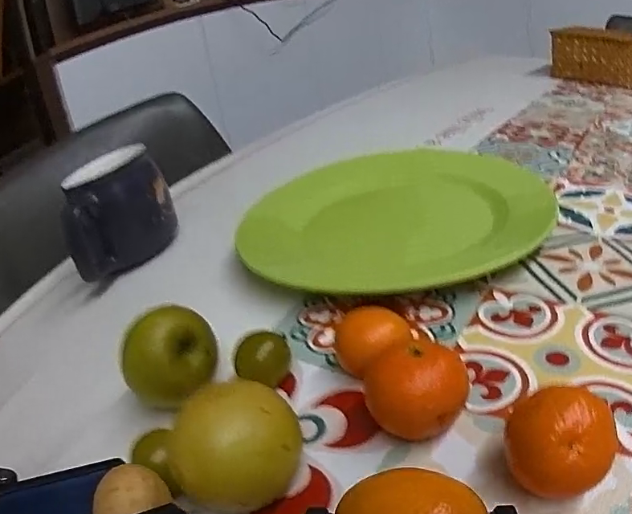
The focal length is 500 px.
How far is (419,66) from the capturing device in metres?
1.92

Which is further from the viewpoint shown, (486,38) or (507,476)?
(486,38)

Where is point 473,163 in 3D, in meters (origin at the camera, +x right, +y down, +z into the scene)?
(0.124, -0.080, 0.388)

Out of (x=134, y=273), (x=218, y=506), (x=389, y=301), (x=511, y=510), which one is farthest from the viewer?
(x=134, y=273)

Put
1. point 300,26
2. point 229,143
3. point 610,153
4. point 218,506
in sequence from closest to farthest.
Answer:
point 218,506
point 610,153
point 229,143
point 300,26

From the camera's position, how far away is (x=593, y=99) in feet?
2.14

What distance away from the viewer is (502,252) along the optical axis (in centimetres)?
25.6

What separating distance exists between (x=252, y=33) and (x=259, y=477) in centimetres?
128.9

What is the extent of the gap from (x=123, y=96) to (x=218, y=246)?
0.79m

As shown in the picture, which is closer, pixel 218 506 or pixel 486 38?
pixel 218 506

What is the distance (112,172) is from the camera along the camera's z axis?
0.36 meters

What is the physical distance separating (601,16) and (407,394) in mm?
1939

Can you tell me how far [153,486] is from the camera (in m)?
0.14

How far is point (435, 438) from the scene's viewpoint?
184 millimetres

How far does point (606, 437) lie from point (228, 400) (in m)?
0.13

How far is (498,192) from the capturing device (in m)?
0.35

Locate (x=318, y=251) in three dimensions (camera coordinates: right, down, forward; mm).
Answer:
(2, -3, 330)

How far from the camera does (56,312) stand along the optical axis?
37.2 cm

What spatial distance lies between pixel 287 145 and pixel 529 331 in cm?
44.1

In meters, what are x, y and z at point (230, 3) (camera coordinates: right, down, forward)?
(-0.242, -0.666, 1.158)

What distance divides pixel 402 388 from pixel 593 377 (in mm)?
93

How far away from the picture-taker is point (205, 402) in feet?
0.56

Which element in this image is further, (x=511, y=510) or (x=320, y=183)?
(x=320, y=183)
